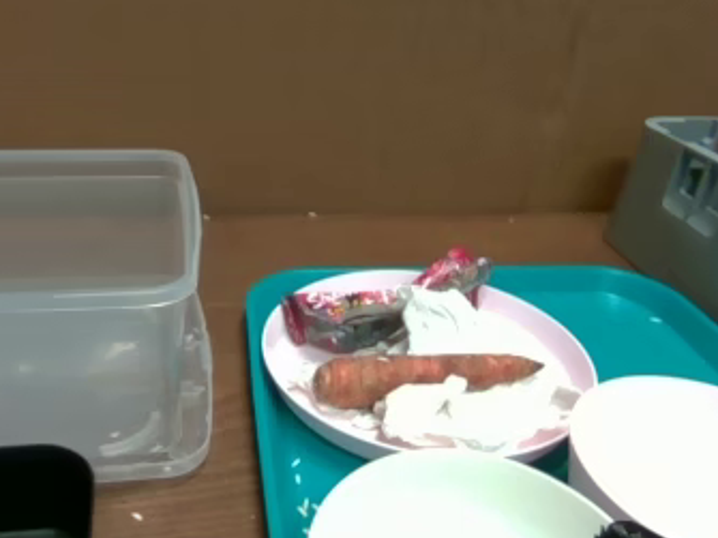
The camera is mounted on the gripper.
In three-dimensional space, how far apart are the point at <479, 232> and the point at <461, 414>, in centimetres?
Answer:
Best guess: 28.8 centimetres.
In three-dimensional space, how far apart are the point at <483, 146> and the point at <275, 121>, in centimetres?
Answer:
Best guess: 18.5 centimetres.
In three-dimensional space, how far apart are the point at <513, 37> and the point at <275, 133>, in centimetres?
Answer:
Best guess: 20.7 centimetres.
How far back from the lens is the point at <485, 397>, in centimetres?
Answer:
The camera is 37.8 centimetres from the point at <485, 397>.
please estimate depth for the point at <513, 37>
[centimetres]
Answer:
Somewhere near 59.3 centimetres.
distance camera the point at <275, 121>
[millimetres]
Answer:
Around 581 millimetres.
